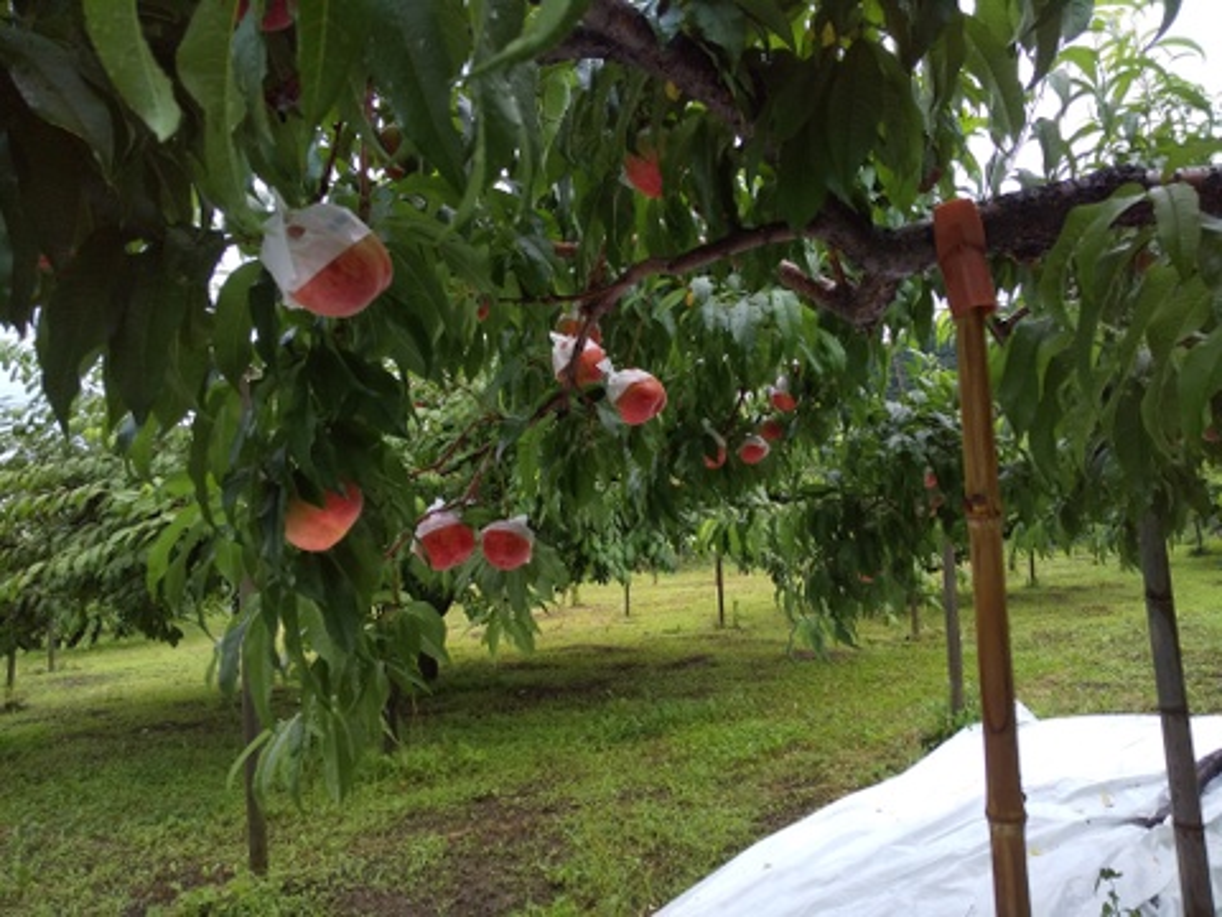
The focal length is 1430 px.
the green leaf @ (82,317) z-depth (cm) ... 93
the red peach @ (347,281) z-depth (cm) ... 113
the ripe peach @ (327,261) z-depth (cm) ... 109
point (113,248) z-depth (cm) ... 95
